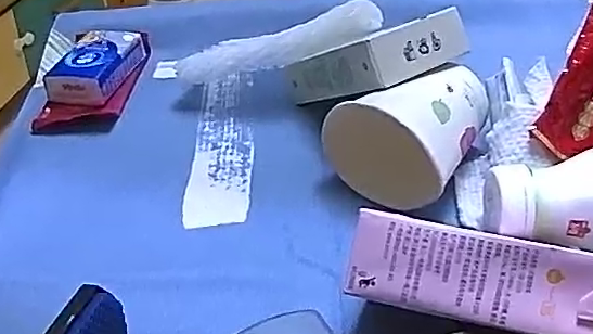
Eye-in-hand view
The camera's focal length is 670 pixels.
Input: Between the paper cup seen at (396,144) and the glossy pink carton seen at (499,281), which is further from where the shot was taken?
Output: paper cup
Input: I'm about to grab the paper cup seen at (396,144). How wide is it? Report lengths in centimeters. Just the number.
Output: 6.8
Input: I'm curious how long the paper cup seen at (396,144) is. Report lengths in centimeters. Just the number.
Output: 9.6
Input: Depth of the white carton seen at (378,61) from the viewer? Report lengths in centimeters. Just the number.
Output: 38.7
